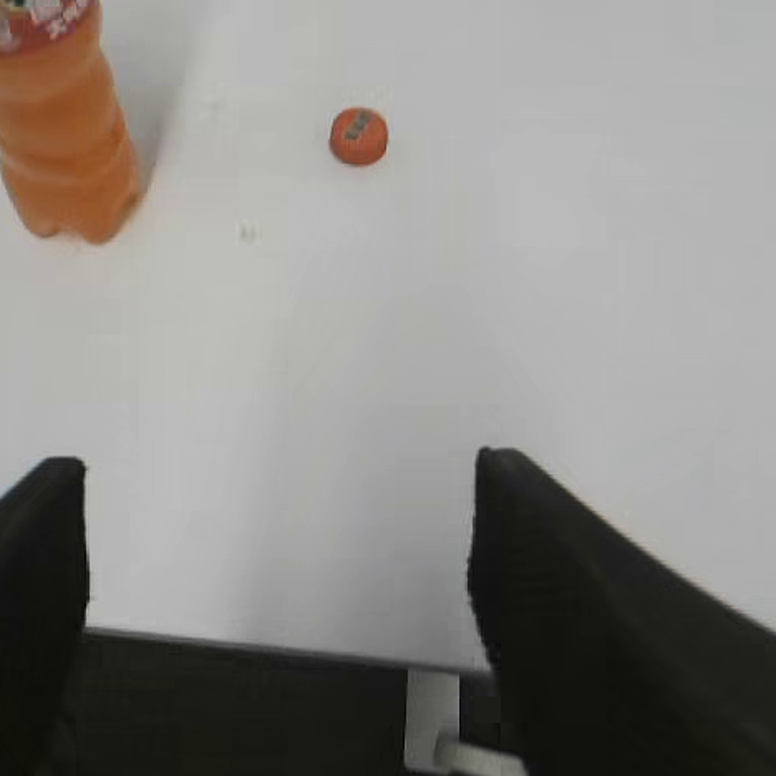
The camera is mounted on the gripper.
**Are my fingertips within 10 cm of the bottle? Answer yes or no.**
No.

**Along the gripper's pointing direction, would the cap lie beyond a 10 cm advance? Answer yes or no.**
Yes.

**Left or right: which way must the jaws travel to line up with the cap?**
Right.

